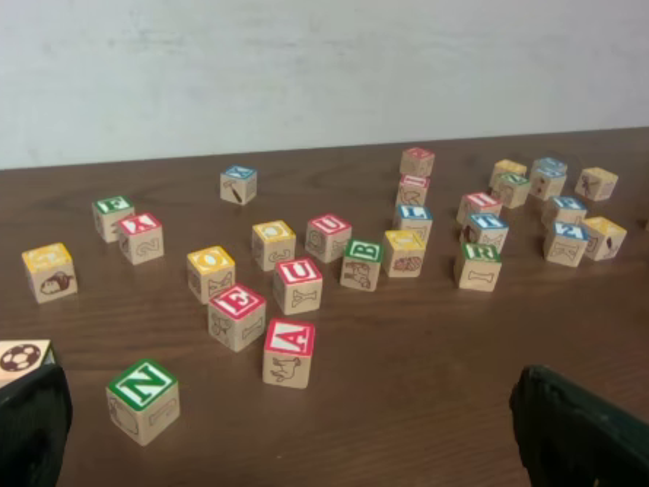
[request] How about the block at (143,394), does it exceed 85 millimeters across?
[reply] No.
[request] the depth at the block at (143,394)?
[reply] 259 millimeters, roughly.
